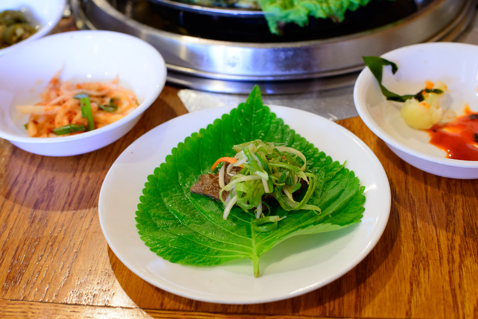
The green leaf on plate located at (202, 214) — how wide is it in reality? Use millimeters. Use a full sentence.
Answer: The real-world width of the green leaf on plate located at (202, 214) is close to 128 mm.
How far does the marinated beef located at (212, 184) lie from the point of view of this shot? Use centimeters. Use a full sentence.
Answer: The marinated beef located at (212, 184) sits 27.3 cm from the camera.
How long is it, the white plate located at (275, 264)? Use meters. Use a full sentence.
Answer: The overall length of the white plate located at (275, 264) works out to 0.155 m.
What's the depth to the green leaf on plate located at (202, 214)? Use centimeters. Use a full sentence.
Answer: The green leaf on plate located at (202, 214) sits 27.0 cm from the camera.
